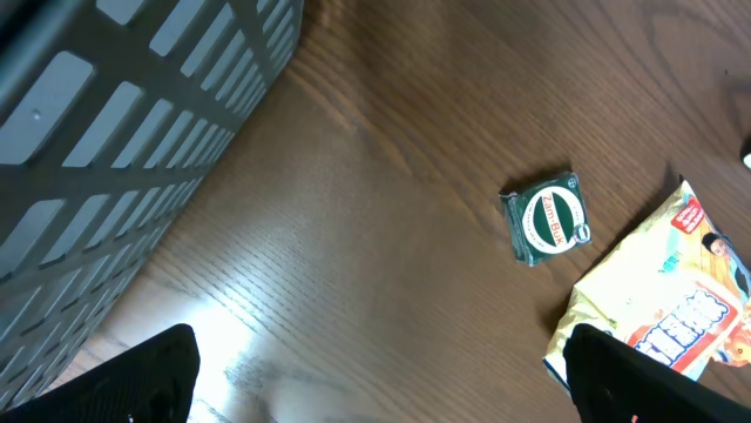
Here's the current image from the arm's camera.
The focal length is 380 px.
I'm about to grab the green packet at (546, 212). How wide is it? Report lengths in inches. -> 2.5in
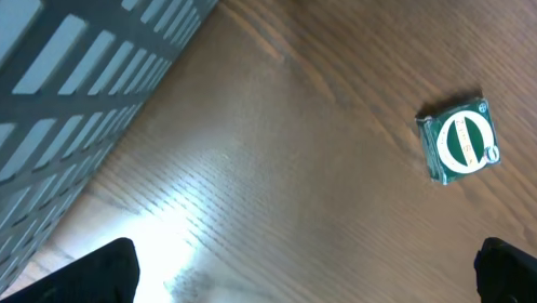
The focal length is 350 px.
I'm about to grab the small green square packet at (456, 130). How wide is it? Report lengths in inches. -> 2.6in
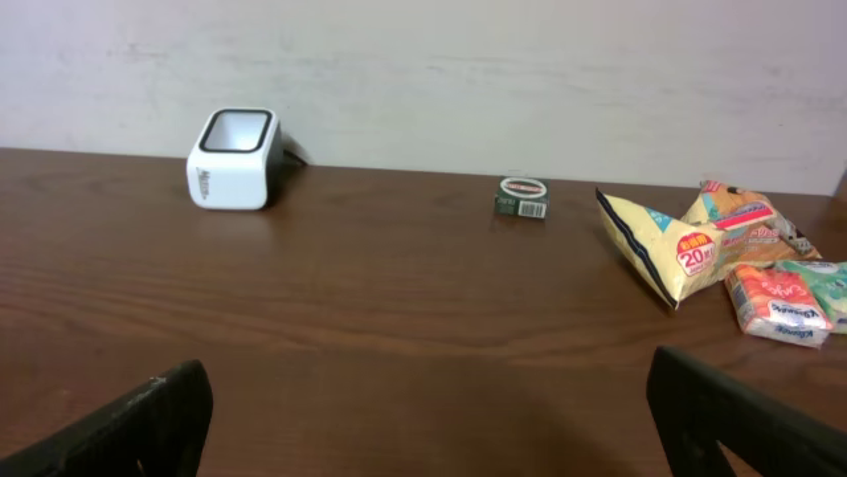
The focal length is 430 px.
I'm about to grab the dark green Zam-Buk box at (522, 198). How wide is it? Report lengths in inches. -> 2.4in
